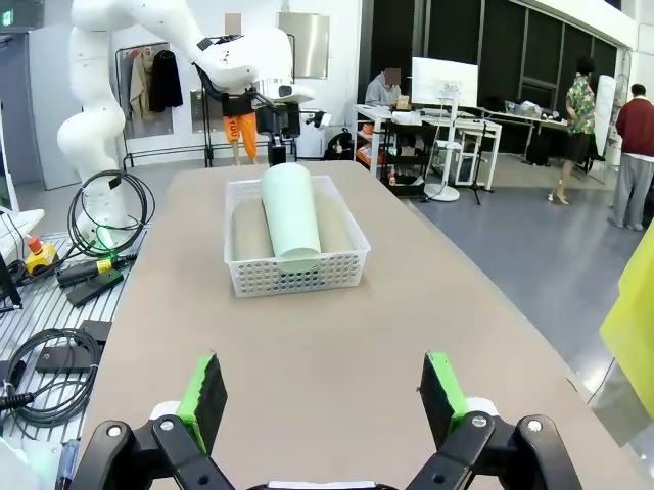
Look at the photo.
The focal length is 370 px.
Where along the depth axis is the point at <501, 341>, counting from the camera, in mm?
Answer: roughly 475mm
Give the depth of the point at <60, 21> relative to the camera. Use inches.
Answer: roughly 105in
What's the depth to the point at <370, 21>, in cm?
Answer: roughly 357cm
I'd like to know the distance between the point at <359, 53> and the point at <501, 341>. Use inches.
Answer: roughly 161in
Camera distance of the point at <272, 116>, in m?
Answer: roughly 0.68m
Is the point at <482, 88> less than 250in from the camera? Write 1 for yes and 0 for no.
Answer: 1
